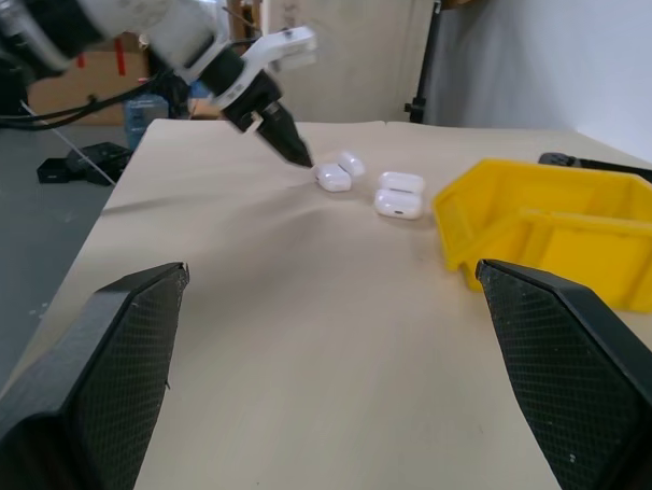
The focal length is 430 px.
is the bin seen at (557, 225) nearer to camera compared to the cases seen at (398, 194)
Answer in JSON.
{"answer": true}
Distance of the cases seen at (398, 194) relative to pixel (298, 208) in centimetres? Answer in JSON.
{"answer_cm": 10.4}
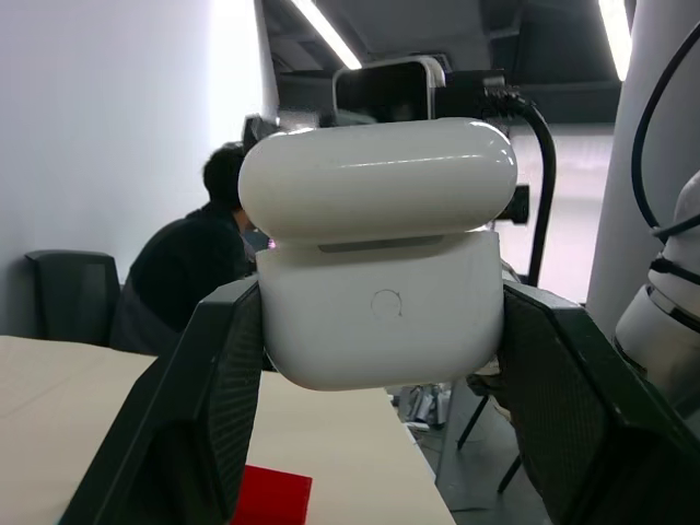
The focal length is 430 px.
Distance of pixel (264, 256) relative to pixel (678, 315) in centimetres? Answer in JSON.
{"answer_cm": 29.1}
